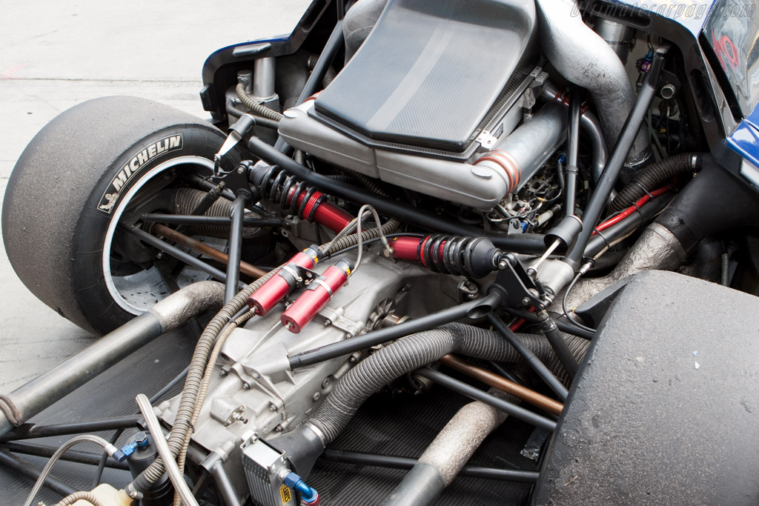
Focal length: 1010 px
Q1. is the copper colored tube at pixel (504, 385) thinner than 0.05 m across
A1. yes

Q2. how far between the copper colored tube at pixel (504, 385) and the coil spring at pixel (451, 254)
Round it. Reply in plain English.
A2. Roughly 0.3 m.

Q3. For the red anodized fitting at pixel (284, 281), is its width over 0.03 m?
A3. yes

